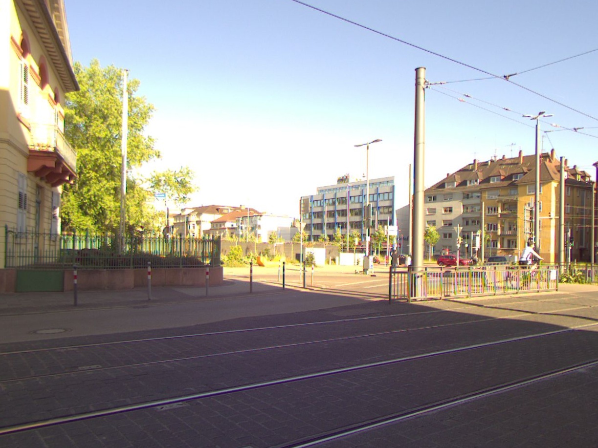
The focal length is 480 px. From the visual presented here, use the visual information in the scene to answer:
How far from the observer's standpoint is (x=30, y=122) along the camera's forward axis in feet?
52.6

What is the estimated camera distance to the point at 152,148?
2414 inches

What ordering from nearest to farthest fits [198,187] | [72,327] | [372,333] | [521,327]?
[372,333]
[72,327]
[521,327]
[198,187]

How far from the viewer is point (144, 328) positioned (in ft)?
25.9

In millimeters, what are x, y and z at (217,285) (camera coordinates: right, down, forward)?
(-2901, 2098, 16892)

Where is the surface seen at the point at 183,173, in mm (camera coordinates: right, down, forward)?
(-14210, -5974, 58750)

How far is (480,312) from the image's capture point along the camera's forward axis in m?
10.8

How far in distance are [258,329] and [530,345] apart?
4.19 metres

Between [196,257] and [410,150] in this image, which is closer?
[410,150]

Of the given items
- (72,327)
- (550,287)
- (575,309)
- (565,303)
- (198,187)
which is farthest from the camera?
(198,187)

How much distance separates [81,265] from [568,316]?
13433 mm

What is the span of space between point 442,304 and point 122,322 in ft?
25.2

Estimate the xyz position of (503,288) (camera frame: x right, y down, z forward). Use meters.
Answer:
(7.01, 2.17, 16.81)

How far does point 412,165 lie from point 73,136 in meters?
49.1

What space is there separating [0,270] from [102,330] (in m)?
8.06

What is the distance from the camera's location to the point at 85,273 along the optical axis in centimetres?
1486

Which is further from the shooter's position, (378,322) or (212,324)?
(378,322)

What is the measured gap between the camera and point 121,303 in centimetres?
1196

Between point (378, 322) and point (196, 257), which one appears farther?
point (196, 257)

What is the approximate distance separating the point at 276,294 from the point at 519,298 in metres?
7.09

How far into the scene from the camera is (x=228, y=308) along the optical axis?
1123cm

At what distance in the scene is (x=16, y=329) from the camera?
26.0 ft

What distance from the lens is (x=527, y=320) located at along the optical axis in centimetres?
966
